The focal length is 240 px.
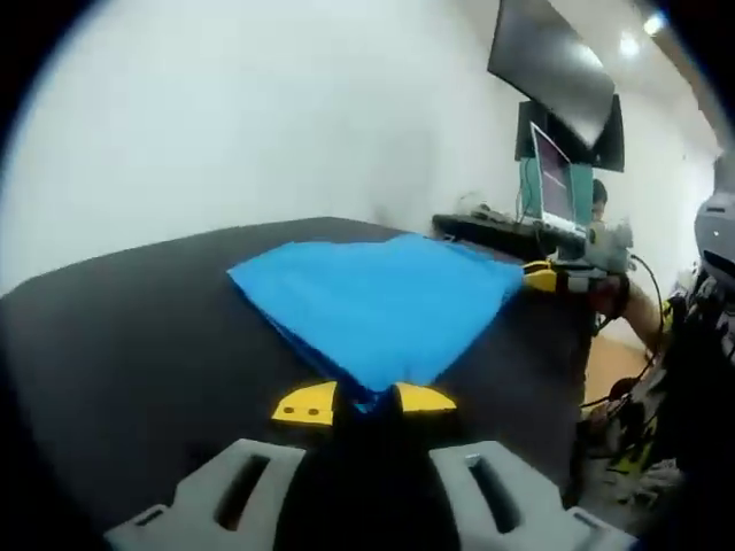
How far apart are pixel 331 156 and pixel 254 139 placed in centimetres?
26.8

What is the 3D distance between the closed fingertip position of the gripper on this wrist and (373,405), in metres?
0.021

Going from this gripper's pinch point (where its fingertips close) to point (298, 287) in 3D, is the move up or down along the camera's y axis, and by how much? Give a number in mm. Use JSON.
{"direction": "up", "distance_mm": 40}

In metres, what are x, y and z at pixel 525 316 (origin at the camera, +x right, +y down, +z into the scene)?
(0.170, 0.045, 0.230)

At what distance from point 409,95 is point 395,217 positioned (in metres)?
0.571

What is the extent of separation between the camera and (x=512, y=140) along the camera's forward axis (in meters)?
1.996

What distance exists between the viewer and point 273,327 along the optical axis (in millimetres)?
177

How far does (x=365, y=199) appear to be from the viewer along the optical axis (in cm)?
88.3

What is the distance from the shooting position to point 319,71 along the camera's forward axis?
1.758 ft

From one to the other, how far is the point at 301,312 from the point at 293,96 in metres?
0.654

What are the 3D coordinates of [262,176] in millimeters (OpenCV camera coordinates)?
(-295, -267, 565)

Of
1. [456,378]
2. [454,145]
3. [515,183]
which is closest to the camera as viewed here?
[456,378]

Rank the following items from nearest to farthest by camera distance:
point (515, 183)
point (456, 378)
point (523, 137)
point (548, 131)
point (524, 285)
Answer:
point (456, 378)
point (524, 285)
point (548, 131)
point (523, 137)
point (515, 183)

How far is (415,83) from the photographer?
82.8 centimetres

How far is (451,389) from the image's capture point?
0.133 m

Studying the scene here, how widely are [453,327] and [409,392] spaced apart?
0.332 ft

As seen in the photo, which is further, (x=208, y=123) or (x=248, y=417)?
(x=208, y=123)

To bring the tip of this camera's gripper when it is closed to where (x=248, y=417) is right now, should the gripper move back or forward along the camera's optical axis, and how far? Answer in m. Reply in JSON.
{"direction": "back", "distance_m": 0.026}

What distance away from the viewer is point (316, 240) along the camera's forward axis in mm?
454

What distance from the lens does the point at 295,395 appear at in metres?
0.092

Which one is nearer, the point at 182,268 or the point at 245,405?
the point at 245,405

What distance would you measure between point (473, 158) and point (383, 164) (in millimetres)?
934

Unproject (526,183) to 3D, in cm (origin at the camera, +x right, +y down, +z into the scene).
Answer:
(66.6, -40.0, 84.0)

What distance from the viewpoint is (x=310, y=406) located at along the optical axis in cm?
8.3

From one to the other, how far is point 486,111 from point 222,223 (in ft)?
6.259

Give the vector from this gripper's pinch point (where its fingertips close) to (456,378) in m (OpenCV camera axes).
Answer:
(0.058, 0.017, 0.019)
